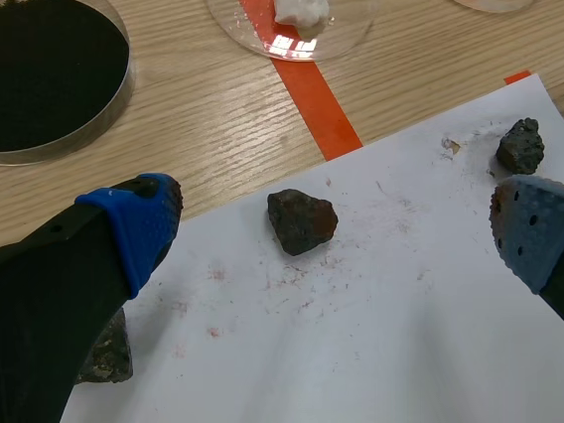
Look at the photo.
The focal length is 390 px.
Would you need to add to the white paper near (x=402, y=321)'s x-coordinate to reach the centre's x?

no

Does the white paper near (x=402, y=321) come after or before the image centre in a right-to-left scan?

before

